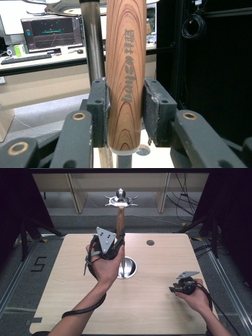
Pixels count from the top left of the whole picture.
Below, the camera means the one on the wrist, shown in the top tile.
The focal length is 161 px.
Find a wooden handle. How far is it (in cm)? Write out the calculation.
Pixel: (126, 64)
Opposite edges: (105, 72), (144, 72)
Apparent size = 144 - 105 = 39 px
Physical size ~ 2.3 cm
Depth = focal length * physical size / apparent size = 161 * 2.3 / 39 = 9.5 cm
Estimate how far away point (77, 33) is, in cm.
194.0
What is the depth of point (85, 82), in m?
1.74
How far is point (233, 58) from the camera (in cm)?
100.7
